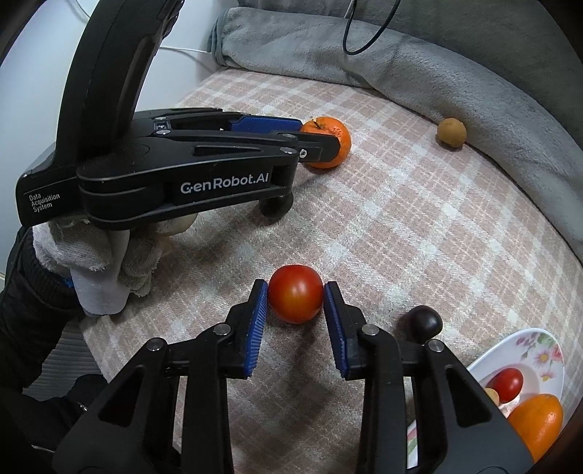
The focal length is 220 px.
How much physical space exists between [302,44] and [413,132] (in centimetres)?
16.5

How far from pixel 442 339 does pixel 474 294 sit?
40 mm

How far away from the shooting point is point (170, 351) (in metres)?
0.067

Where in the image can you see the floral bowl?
[546, 350]

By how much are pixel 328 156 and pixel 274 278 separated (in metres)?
0.083

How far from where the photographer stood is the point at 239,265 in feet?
0.494

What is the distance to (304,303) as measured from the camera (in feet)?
0.364

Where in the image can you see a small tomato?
(508, 383)

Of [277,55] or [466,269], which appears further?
[277,55]

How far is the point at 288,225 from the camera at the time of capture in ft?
0.516

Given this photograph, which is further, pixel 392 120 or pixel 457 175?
pixel 392 120

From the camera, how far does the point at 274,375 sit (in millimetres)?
117

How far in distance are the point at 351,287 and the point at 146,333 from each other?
0.532ft

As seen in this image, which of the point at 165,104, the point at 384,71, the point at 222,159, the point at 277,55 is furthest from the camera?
the point at 165,104

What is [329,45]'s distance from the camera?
0.180 m

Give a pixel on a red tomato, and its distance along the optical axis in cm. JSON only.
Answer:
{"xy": [296, 299], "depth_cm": 11.1}

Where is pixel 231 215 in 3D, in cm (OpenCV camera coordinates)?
(-4.7, -1.1, 16.8)

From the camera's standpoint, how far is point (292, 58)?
0.212 m

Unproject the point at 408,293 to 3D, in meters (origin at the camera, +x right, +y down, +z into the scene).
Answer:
(0.073, 0.040, 0.125)

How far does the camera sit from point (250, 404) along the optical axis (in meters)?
0.111
